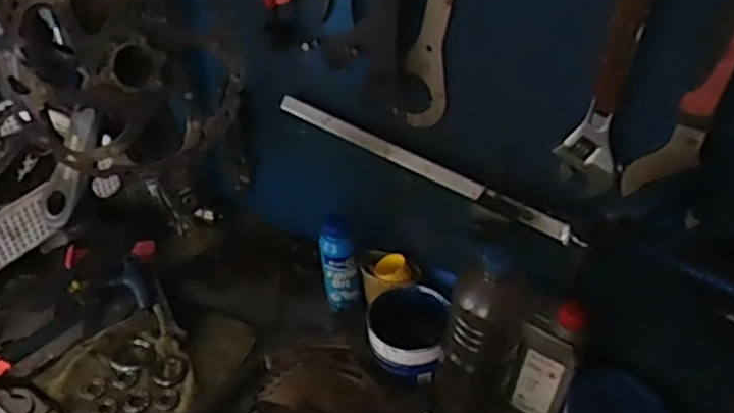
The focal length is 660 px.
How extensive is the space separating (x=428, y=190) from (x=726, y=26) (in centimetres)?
35.3

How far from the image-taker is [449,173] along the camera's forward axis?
0.710 m

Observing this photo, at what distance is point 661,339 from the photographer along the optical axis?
0.656m

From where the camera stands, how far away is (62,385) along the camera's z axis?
2.591 ft

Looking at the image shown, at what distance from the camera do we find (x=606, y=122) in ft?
1.910

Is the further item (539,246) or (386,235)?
(386,235)

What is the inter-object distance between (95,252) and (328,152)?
37.0cm

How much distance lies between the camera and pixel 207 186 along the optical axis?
1.031m

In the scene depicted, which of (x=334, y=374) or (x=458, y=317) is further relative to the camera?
(x=334, y=374)

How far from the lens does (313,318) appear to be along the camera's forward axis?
2.884 ft

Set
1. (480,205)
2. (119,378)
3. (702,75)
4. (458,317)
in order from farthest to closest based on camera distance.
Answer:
(119,378) → (480,205) → (458,317) → (702,75)

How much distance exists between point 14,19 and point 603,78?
47.0cm

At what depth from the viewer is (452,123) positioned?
70.1 centimetres

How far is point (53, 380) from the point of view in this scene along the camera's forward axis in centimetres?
79.5

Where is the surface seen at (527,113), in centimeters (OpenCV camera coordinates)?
(15.2, -8.8, 62.6)

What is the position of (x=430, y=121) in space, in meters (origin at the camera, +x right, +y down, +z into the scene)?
(0.069, -0.092, 0.717)

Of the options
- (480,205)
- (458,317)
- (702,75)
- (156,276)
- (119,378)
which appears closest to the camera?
(702,75)

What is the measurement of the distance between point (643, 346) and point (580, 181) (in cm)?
19.7

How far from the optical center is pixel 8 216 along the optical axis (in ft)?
2.827

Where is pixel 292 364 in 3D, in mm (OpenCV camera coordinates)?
(-88, 185, 764)

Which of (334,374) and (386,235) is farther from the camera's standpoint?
(386,235)

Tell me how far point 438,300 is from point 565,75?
326mm

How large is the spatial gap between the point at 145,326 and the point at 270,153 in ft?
0.935
